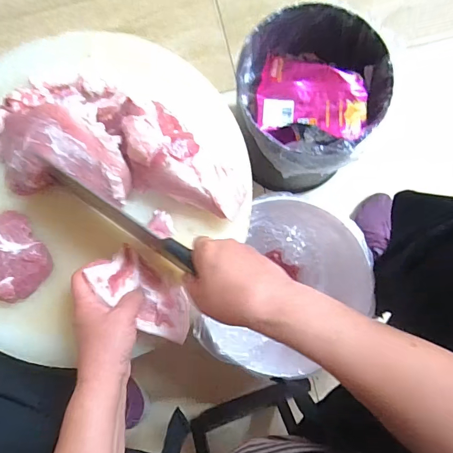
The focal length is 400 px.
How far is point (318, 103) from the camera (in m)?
0.572
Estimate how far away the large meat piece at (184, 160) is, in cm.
45.9
